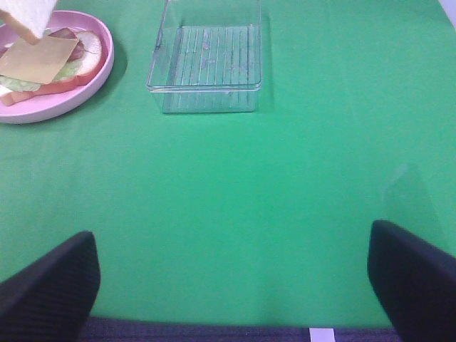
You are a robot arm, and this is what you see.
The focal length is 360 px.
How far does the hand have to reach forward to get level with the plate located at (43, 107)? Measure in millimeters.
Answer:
It's 349 millimeters.
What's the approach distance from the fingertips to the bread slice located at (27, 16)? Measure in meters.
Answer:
0.326 meters along the approach axis.
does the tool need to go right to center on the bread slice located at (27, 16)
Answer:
No
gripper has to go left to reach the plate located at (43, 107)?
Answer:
Yes
